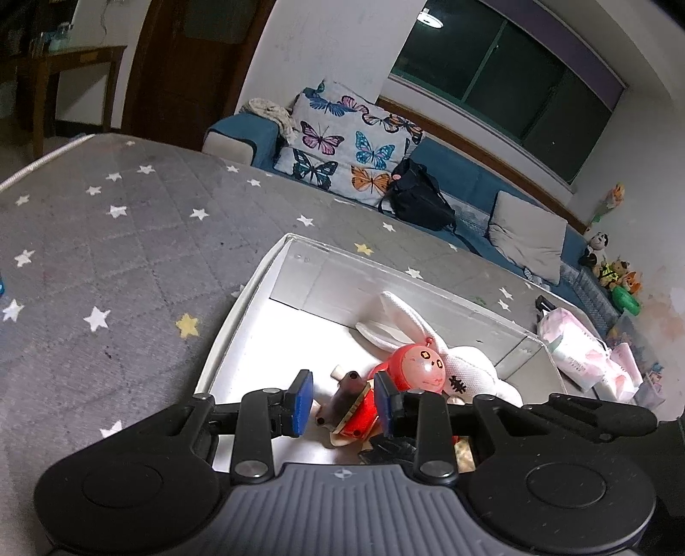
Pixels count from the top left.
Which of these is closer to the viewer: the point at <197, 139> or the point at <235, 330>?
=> point at <235, 330>
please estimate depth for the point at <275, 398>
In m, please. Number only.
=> 0.106
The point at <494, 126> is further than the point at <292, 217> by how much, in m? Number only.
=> 1.734
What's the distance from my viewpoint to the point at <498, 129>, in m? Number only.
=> 2.141
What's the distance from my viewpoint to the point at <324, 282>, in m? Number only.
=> 0.260
